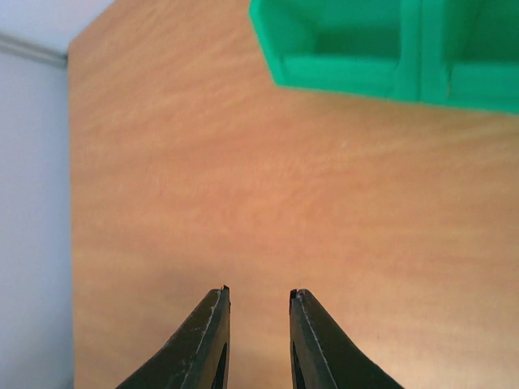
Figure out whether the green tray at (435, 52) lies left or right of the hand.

right

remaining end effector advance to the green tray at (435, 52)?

about 0.118m

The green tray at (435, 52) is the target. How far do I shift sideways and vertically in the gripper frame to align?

right: 0.095m, up: 0.066m

